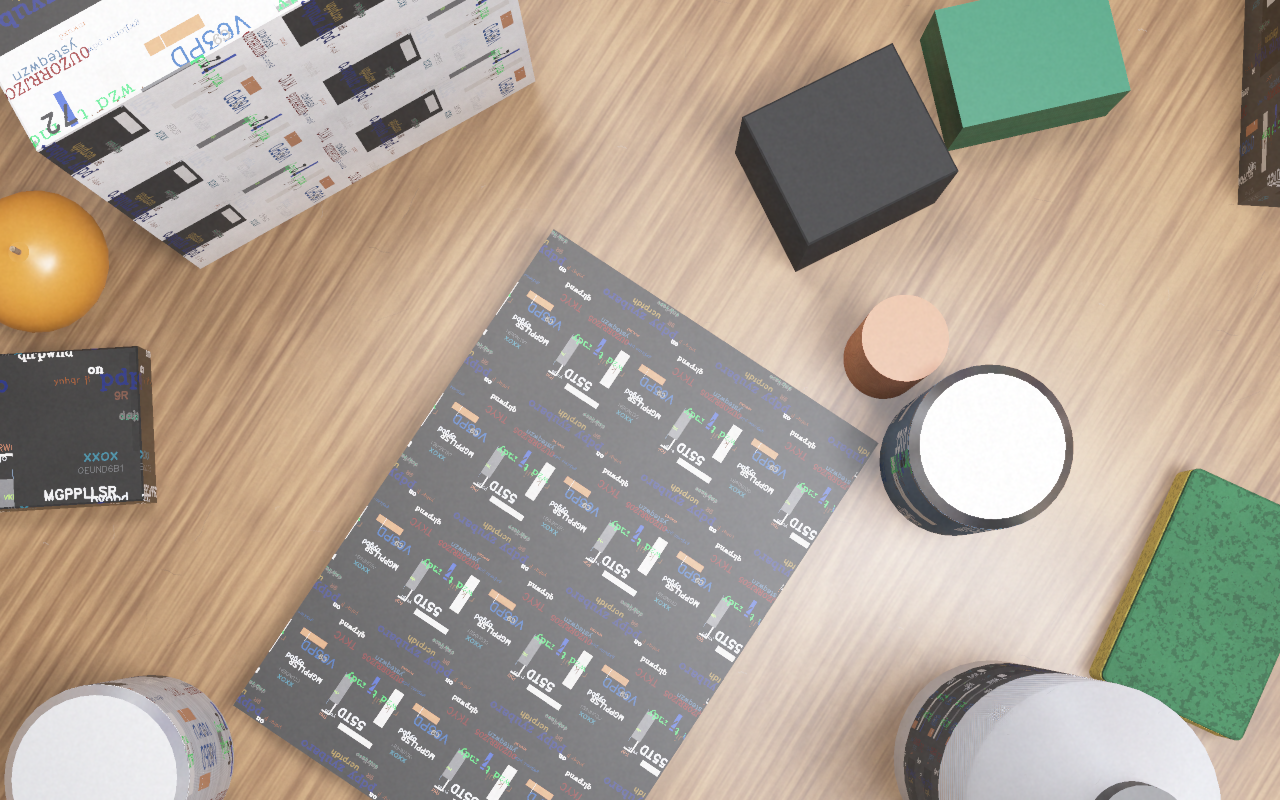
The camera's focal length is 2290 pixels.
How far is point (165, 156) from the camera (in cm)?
84.6
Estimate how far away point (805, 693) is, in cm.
102.6
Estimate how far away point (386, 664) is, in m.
0.99
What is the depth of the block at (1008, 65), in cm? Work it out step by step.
Physical size: about 8.5 cm
Opposite edges: (930, 83), (1118, 41)
Size in the image = sqrt((1118 - 930)^2 + (83 - 41)^2) = 193 px
Depth = focal length * physical size / size in the image = 2290 * 8.5 / 193 = 100.9 cm
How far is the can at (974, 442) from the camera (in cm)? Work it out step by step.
Physical size: about 6.5 cm
Opposite edges: (962, 369), (989, 530)
Size in the image = sqrt((989 - 962)^2 + (530 - 369)^2) = 163 px
Depth = focal length * physical size / size in the image = 2290 * 6.5 / 163 = 91.3 cm
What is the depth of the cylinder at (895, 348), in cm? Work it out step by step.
Physical size: about 3.5 cm
Opposite edges: (869, 313), (920, 380)
Size in the image = sqrt((920 - 869)^2 + (380 - 313)^2) = 84 px
Depth = focal length * physical size / size in the image = 2290 * 3.5 / 84 = 95.4 cm
